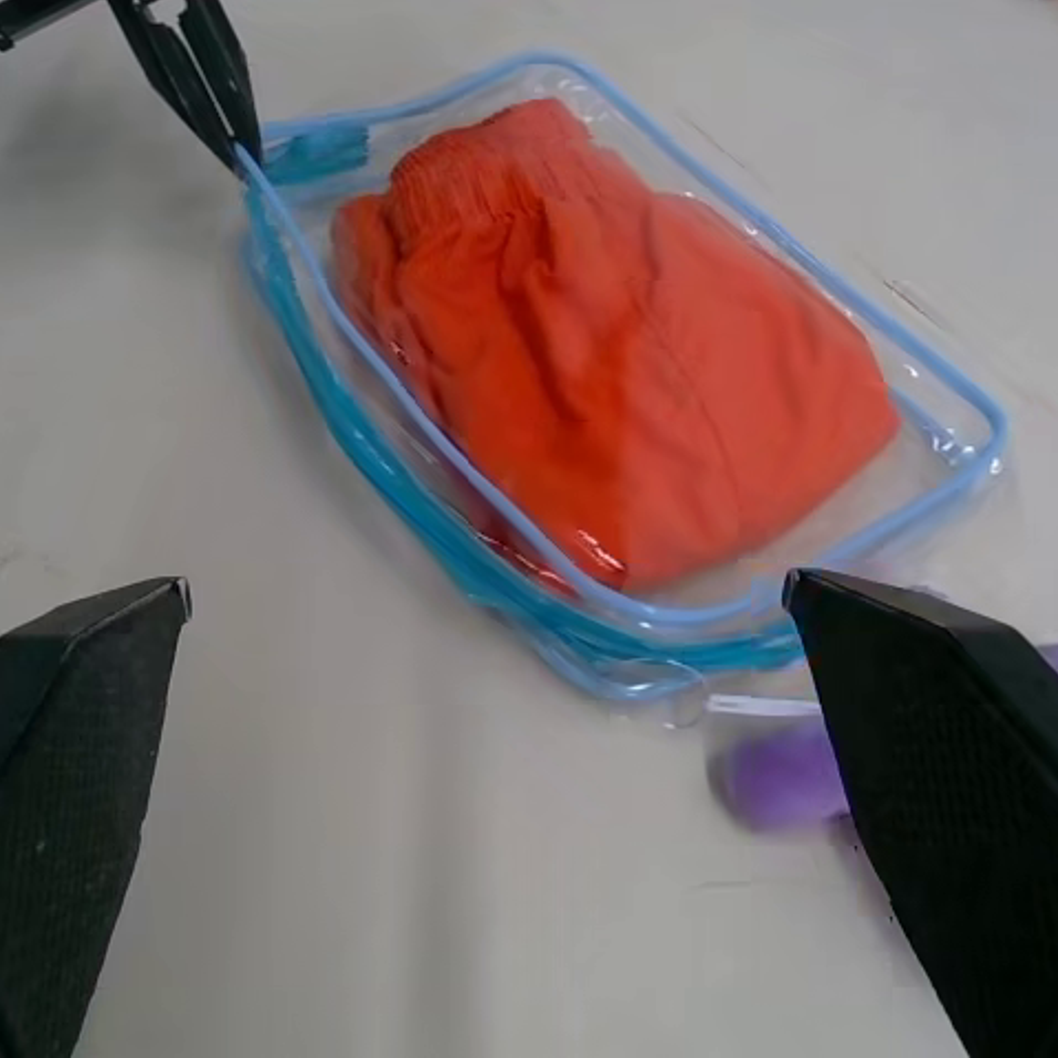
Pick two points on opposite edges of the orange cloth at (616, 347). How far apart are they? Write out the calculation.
Actual size ≈ 18.6 cm
Edge pixels: (418, 149), (791, 522)
Size in pixels = √((791 − 418)² + (522 − 149)²) = 528 px
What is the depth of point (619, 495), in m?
0.26
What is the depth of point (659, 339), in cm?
28.3
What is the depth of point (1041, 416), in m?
0.34
